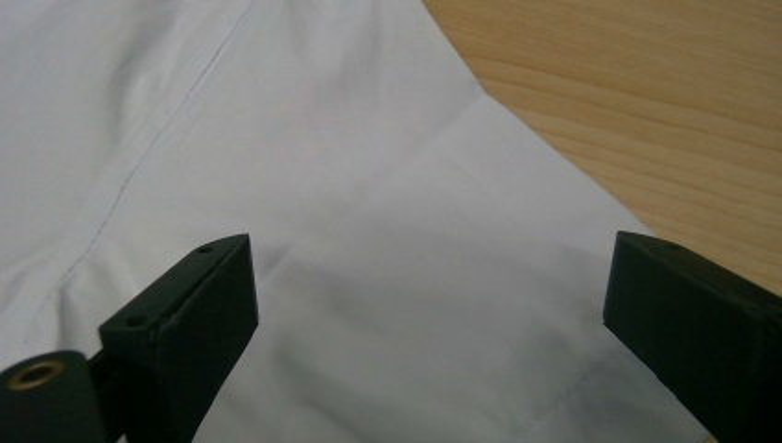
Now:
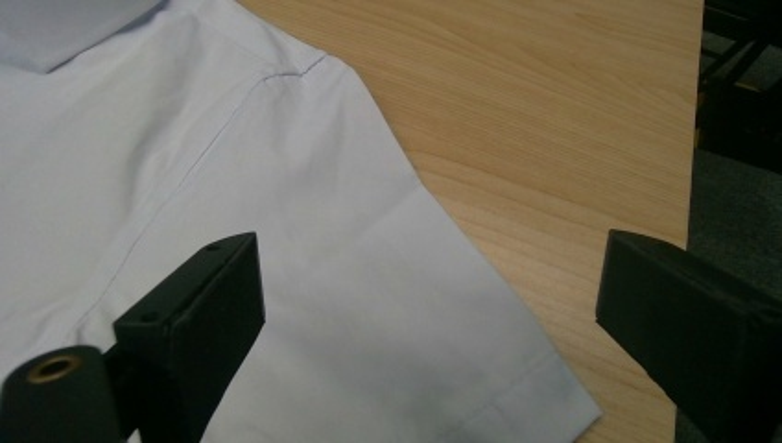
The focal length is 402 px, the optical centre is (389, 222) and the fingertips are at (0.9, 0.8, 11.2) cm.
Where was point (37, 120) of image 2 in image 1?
out of view
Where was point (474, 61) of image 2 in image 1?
out of view
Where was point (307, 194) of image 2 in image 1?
[342, 109]
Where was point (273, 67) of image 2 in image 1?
out of view
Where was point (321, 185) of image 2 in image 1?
[359, 98]
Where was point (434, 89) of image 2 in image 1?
out of view
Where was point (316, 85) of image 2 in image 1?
out of view
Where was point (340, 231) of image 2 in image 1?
[389, 151]
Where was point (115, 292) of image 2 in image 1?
[107, 241]
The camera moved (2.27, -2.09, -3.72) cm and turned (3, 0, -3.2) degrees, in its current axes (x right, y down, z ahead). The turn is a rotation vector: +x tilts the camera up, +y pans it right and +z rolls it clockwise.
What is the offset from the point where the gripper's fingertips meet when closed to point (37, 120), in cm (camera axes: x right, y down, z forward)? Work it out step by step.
Same point in image 1: out of view, so can't triangulate
Depth by eye ~ 19.9 cm
Right of the camera ~ -17.6 cm
Down from the camera ~ -5.1 cm
Offset = (right, down, depth) - fingertips = (-17.6, -5.1, 19.9) - (0.9, 0.8, 11.2) = (-18.5, -5.9, 8.7) cm
Between the fingers? no
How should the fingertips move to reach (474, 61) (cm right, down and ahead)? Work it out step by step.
Same point in image 1: out of view, so can't triangulate
Depth by eye ~ 24.0 cm
Right of the camera ~ 5.2 cm
Down from the camera ~ -9.7 cm
Offset = (right, down, depth) - fingertips = (5.2, -9.7, 24.0) - (0.9, 0.8, 11.2) = (4.3, -10.5, 12.8) cm
Between the fingers? no
